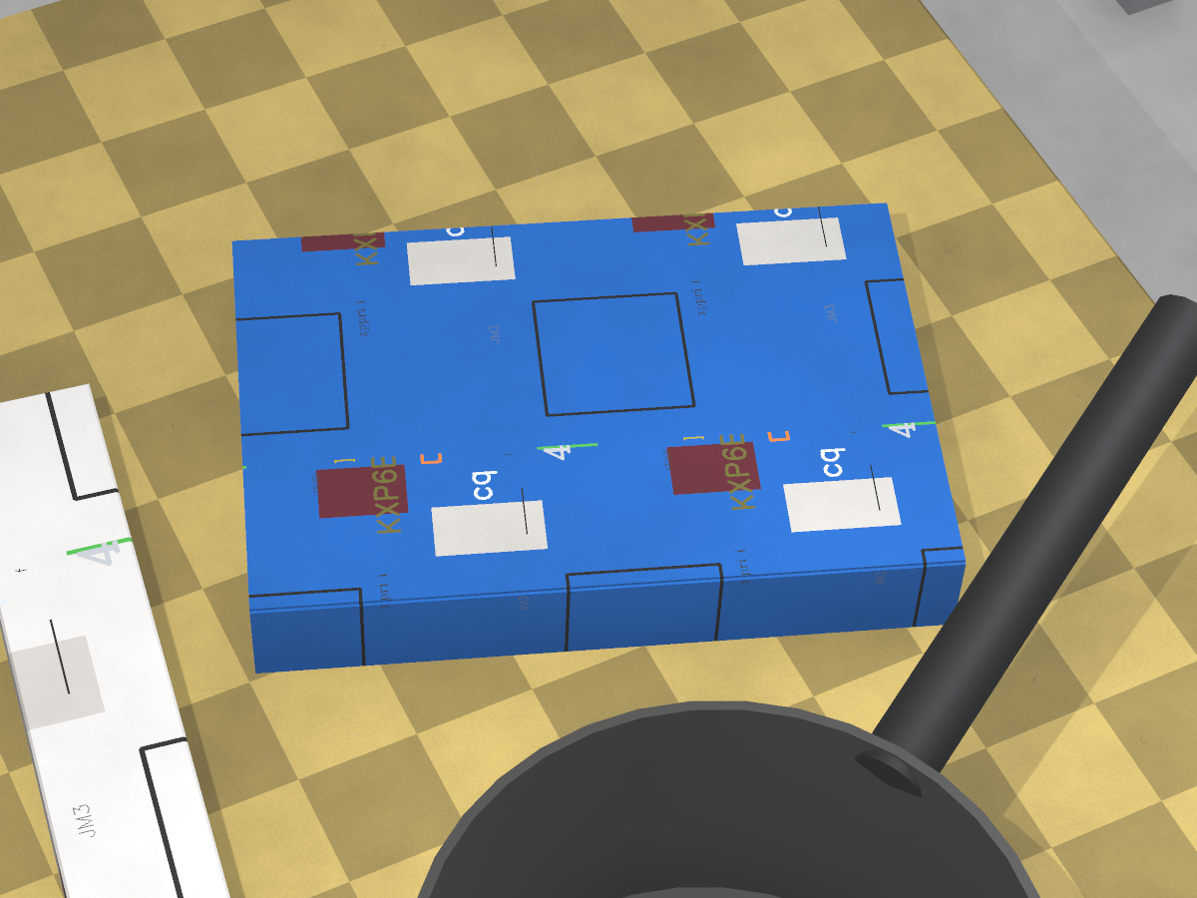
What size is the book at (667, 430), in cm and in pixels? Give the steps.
Actual size ≈ 22.0 cm
Edge pixels: (243, 457), (932, 414)
Apparent size = √((932 - 243)² + (457 - 414)²) = 690 px
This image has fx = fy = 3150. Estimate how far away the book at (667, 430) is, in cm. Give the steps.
Depth = focal length × actual size / apparent size = 3150 × 22.0 / 690 = 100.4 cm
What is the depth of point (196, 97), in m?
1.13
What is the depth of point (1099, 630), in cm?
99.7
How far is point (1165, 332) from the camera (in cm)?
91.2
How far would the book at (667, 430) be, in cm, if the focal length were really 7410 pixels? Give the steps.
Depth = focal length × actual size / apparent size = 7410 × 22.0 / 690 = 236.3 cm
